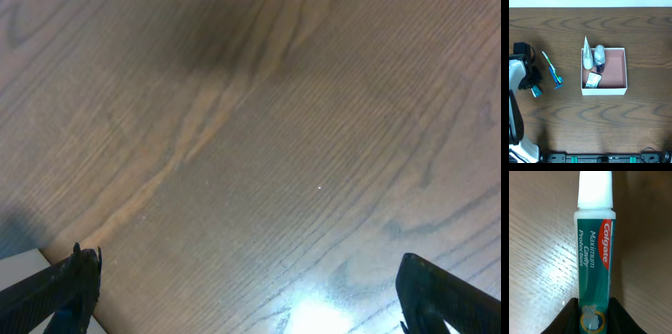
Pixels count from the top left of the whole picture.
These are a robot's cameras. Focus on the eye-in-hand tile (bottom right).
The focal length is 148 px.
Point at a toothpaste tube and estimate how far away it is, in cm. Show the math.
Position in the image: (594, 252)
Endpoints: (576, 252), (612, 252)
Size in pixels = 612 - 576 = 36 px
Real size ~ 1.7 cm
Distance from the camera = focal length * real size / size in pixels = 148 * 1.7 / 36 = 7.0 cm
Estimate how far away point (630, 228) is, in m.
0.111
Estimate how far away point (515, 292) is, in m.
0.137
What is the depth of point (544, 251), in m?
0.122
